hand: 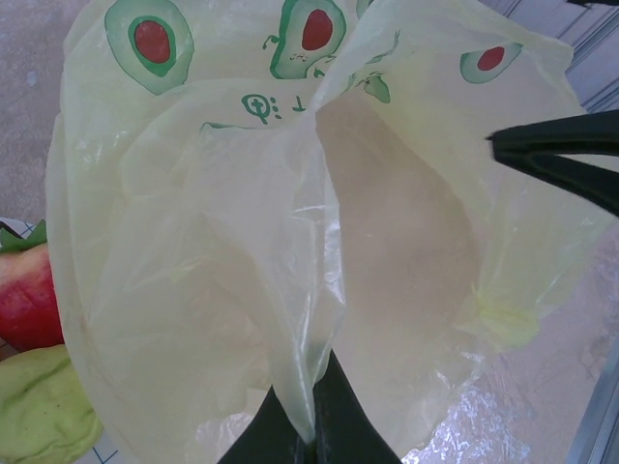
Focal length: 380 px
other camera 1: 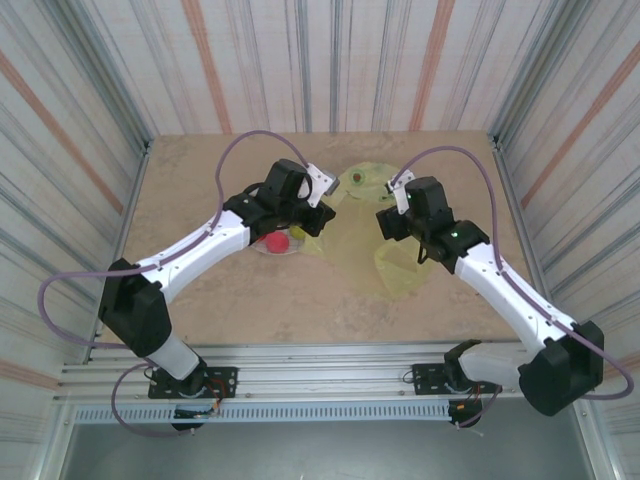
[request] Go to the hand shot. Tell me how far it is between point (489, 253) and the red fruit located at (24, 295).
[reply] 14.0 inches
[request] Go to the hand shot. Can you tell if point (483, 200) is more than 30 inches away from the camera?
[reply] no
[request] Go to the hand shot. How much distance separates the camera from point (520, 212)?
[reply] 13.3 inches
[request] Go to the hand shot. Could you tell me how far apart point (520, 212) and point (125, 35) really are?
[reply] 13.1 inches
